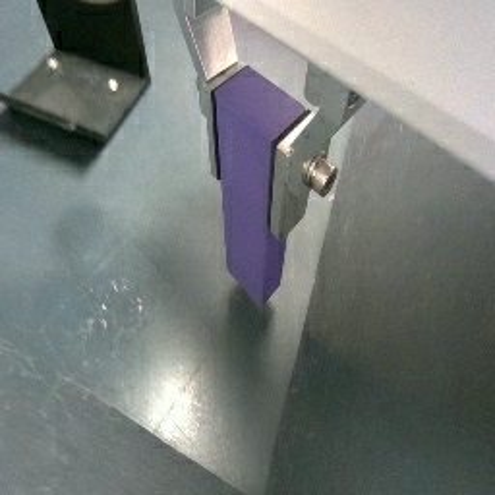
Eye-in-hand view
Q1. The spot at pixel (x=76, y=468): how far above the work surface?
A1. 3.3 cm

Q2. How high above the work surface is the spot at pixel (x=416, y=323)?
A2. 6.2 cm

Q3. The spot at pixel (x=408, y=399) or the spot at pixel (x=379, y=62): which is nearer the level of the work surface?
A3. the spot at pixel (x=408, y=399)

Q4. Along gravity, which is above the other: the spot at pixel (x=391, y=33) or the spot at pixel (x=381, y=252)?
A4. the spot at pixel (x=391, y=33)

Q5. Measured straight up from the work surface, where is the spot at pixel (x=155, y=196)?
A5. 0.0 cm

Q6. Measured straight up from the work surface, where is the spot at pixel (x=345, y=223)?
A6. 2.0 cm

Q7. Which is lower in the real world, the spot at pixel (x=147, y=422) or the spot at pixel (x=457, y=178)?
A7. the spot at pixel (x=147, y=422)

